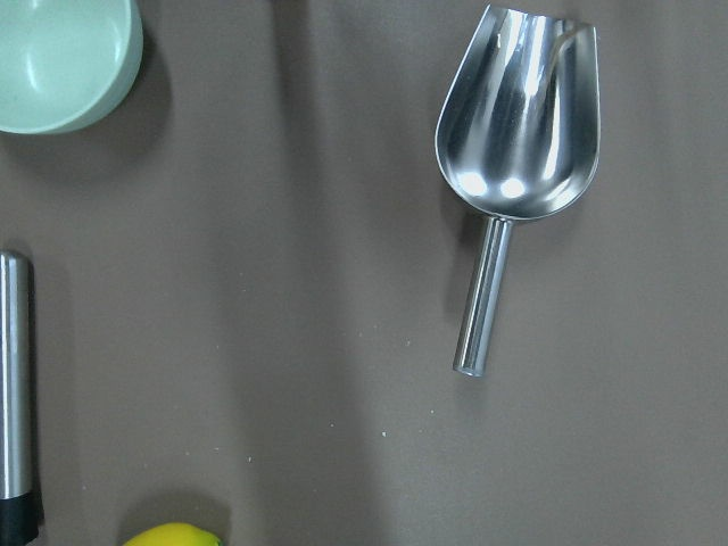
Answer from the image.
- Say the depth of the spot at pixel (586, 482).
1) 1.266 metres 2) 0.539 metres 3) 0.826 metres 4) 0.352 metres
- 4)
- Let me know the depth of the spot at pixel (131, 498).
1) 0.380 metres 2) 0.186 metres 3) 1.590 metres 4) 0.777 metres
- 1)
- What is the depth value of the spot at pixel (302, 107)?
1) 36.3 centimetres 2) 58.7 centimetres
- 1)
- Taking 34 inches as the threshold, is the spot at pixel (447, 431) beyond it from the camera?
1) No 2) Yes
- 1)
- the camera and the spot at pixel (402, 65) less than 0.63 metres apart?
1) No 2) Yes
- 2)
